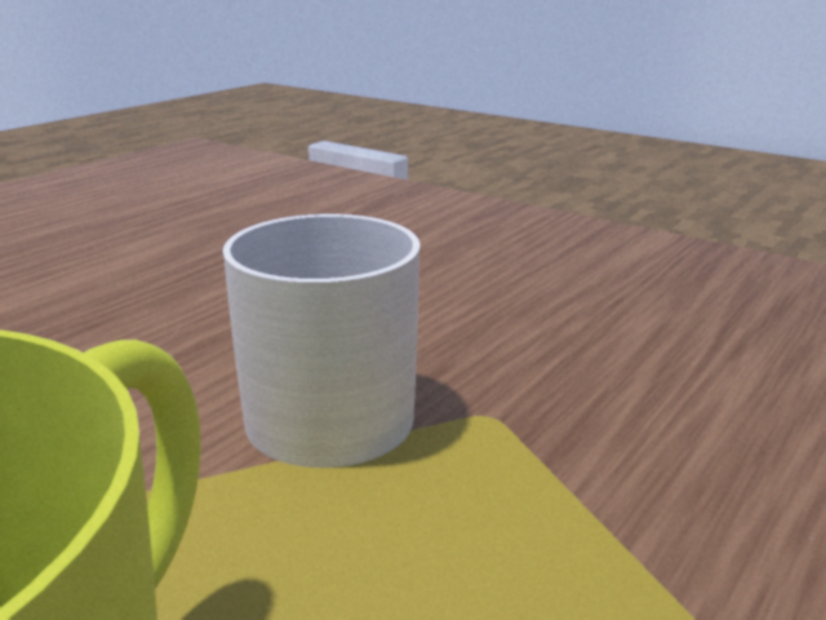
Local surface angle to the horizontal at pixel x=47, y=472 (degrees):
87
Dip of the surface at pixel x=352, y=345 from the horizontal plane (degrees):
89
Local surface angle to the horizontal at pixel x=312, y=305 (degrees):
90
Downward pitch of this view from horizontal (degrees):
24
